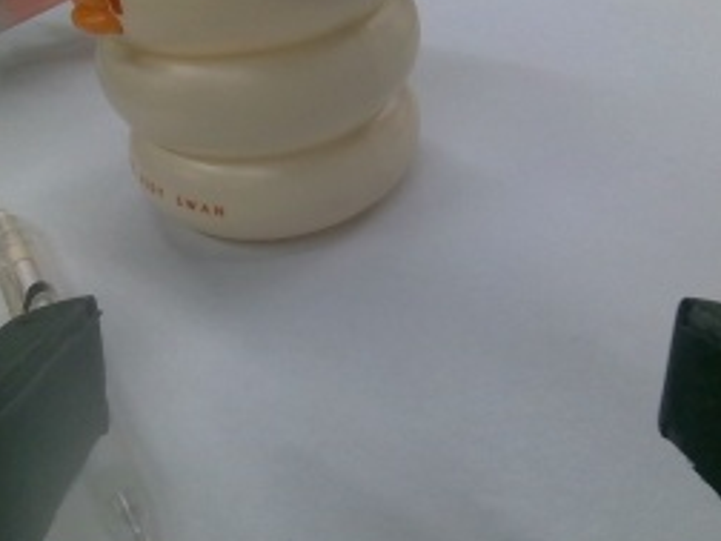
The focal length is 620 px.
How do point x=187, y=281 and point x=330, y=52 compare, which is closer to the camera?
Point x=330, y=52

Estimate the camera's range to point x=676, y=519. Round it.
About 5 in

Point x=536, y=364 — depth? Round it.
About 6 in

